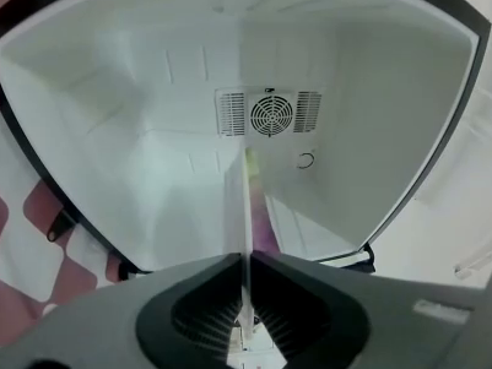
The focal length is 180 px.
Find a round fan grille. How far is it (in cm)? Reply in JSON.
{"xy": [271, 114], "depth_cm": 36.4}
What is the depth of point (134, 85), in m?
0.30
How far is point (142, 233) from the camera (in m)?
0.33
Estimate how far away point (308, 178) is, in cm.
45.7
